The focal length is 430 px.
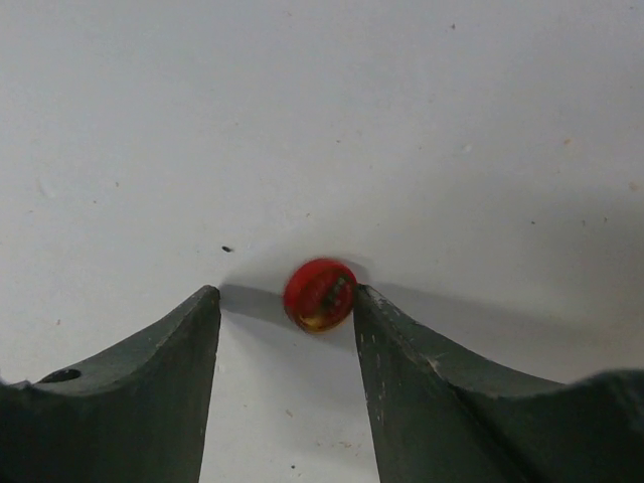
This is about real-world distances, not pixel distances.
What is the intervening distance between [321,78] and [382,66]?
1.9cm

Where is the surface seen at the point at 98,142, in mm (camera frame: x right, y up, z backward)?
(-69, 31, -128)

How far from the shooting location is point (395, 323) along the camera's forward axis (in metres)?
0.107

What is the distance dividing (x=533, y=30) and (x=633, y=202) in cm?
7.3

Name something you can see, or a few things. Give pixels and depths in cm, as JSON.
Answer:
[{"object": "small red ball", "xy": [319, 294], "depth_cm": 15.0}]

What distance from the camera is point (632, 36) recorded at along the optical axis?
0.144 m

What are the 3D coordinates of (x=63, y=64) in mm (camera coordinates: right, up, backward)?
(-76, 52, -120)

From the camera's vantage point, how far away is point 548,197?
15.7 cm

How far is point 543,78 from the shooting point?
14.4cm

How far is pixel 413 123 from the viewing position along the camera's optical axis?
0.141 m

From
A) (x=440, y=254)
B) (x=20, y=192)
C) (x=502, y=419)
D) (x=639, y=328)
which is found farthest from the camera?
(x=639, y=328)

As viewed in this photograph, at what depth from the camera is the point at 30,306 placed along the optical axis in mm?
140

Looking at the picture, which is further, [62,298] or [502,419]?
[62,298]

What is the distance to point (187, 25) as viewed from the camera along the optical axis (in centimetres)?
12.2

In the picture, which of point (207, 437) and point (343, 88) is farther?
point (207, 437)

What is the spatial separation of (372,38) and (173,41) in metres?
0.059

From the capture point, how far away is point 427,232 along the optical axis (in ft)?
0.505

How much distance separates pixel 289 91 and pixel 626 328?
160 millimetres
